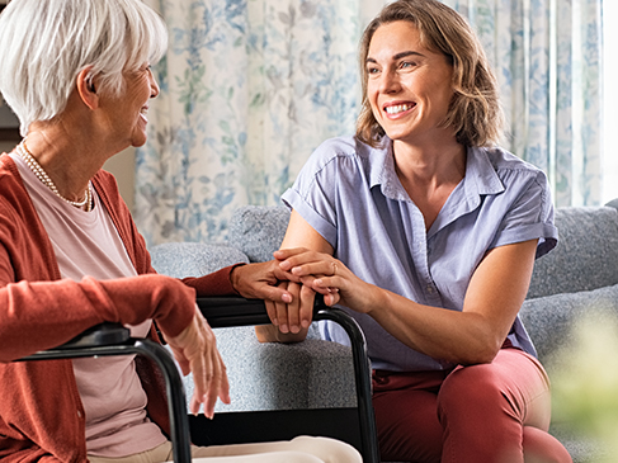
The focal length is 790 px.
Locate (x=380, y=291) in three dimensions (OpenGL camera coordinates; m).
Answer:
(0.12, -0.10, -1.37)

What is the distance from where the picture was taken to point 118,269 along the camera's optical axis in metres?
1.19

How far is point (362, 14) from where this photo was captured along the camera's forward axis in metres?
2.74

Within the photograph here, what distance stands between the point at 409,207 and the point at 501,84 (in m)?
1.38

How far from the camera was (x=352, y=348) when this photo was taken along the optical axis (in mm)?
1309

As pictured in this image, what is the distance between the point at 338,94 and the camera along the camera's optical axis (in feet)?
9.08

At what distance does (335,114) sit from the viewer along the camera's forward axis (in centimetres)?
277

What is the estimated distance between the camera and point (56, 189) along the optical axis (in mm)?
1126

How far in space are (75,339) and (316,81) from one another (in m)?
2.02

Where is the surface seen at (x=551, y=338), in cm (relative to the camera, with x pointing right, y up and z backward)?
(61, -27, -202)

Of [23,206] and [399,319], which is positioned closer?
[23,206]

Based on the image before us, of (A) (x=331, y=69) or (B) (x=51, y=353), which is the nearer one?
(B) (x=51, y=353)

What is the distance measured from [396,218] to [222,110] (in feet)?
4.11

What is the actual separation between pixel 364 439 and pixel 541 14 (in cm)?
199

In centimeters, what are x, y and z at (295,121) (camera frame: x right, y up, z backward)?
(-5, 38, -273)

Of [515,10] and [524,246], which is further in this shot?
[515,10]

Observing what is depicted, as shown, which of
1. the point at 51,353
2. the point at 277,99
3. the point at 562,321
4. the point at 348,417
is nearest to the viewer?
the point at 51,353

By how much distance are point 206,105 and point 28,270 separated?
1751 mm

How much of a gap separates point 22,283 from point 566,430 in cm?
62

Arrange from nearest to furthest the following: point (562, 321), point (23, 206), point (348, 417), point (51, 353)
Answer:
point (51, 353) < point (23, 206) < point (348, 417) < point (562, 321)

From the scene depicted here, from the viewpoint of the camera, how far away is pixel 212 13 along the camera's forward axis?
8.71ft

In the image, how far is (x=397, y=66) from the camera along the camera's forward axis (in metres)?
1.56

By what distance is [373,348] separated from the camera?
60.4 inches
